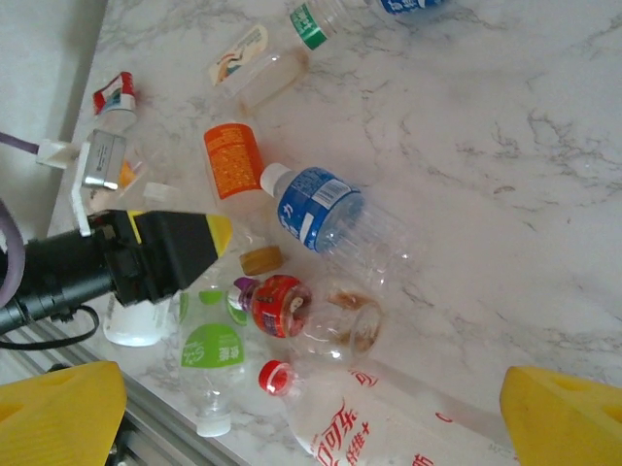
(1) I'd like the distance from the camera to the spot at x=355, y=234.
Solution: 352 millimetres
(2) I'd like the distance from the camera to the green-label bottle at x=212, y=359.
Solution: 359 millimetres
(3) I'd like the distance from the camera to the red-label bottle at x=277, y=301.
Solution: 325 millimetres
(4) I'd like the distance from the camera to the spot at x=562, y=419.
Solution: 72 millimetres
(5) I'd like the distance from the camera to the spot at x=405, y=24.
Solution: 354 millimetres
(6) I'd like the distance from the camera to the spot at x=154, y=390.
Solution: 467 millimetres
